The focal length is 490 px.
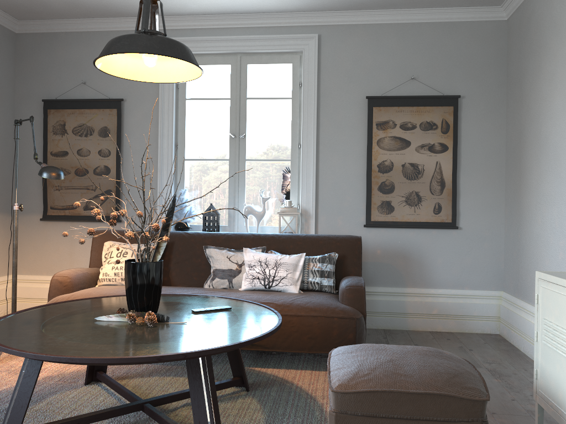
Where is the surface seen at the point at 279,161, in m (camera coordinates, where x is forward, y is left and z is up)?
(4.41, 0.03, 0.43)

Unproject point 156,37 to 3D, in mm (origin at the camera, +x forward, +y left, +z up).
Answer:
(2142, 554, 748)

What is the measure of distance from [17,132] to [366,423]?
10.2 ft

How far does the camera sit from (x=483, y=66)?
164 inches

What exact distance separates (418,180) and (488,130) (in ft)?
2.40

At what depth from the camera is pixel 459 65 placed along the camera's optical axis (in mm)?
4191

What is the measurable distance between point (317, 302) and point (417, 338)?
1274 mm

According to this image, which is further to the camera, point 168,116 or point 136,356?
point 168,116

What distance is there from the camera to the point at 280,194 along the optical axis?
4408 millimetres

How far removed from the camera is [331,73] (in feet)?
14.2

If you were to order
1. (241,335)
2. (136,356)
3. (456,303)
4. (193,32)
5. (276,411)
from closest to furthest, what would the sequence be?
(136,356), (241,335), (276,411), (456,303), (193,32)

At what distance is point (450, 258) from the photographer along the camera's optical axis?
419 cm

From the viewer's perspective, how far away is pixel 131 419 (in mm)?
2290

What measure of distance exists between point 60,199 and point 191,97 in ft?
5.09

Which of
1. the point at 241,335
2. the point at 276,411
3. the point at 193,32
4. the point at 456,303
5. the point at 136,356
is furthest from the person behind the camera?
the point at 193,32

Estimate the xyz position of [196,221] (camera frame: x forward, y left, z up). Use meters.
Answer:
(4.50, 0.79, -0.11)

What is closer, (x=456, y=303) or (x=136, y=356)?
(x=136, y=356)

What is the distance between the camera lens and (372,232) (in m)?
4.27

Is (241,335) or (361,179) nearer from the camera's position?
(241,335)

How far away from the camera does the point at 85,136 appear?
14.9ft

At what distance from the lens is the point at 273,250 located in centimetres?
374

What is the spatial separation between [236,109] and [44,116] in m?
1.81

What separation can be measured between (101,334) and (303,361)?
1.58 m
